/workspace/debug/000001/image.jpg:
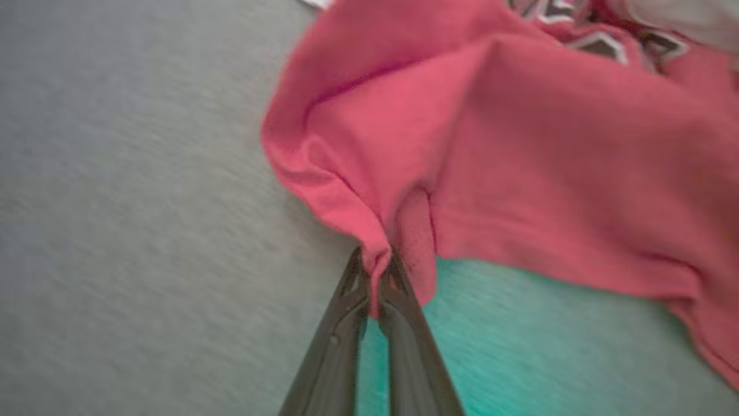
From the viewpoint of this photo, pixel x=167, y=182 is 107 millimetres away.
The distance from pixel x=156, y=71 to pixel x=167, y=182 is 58 millimetres.
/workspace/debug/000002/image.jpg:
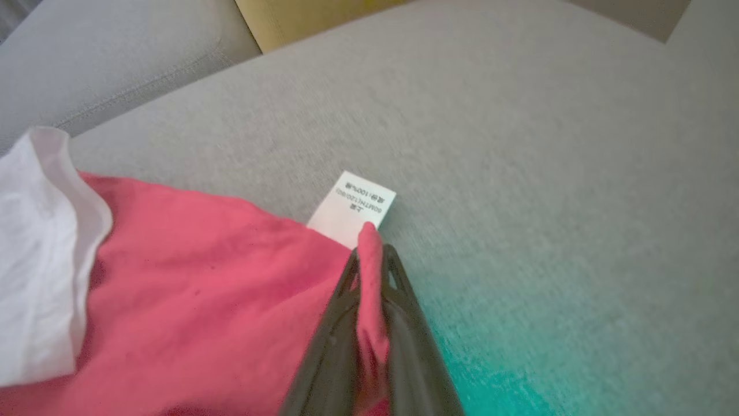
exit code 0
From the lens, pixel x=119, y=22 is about 415 millimetres away.
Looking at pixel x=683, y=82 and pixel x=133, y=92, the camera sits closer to pixel x=683, y=82.
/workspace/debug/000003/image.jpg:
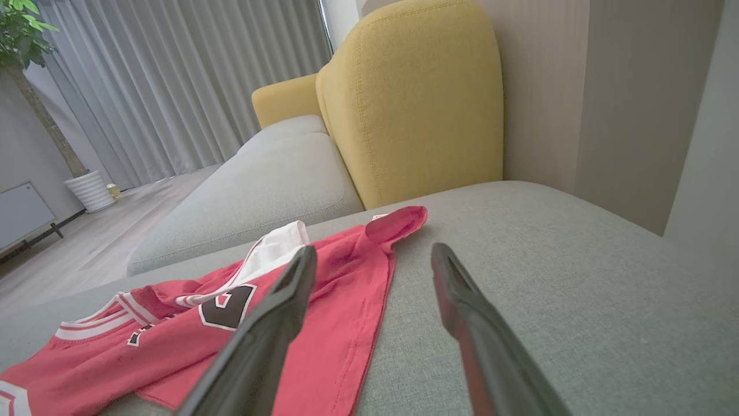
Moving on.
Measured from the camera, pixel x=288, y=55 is 3252 millimetres away.
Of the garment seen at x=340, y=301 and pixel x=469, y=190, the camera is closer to the garment seen at x=340, y=301.
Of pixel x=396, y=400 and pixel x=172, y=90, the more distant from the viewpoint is pixel x=172, y=90.
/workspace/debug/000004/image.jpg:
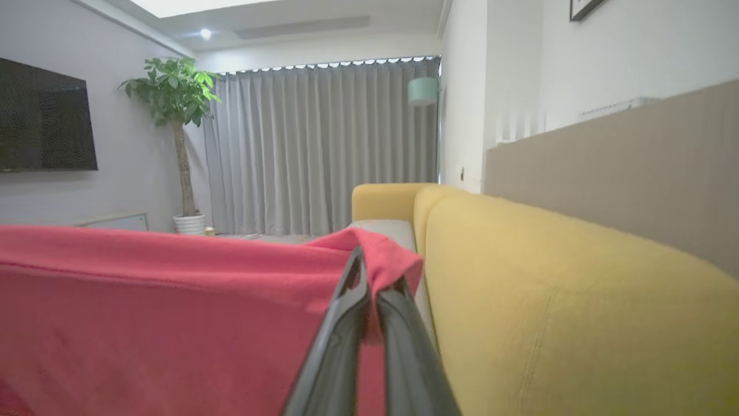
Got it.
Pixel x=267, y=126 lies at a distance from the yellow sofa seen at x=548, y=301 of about 3920 millimetres.
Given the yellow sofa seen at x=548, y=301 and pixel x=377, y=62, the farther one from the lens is pixel x=377, y=62.
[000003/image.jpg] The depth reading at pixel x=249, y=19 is 3036 millimetres.
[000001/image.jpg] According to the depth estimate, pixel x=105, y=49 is 125 millimetres from the camera.
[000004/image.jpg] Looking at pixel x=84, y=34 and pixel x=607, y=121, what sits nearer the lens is pixel x=607, y=121.
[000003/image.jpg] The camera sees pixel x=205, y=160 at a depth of 3550 millimetres.
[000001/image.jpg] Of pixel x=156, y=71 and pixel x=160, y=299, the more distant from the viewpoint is pixel x=156, y=71.
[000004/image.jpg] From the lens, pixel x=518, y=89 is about 1455 millimetres away.
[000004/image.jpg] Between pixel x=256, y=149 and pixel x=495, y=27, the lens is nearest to pixel x=495, y=27.
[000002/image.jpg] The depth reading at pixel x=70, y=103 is 352 millimetres.
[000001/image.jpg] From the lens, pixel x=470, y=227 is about 113 millimetres away.
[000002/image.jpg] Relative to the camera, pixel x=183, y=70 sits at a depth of 370 millimetres.
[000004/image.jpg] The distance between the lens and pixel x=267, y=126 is 3637 millimetres.
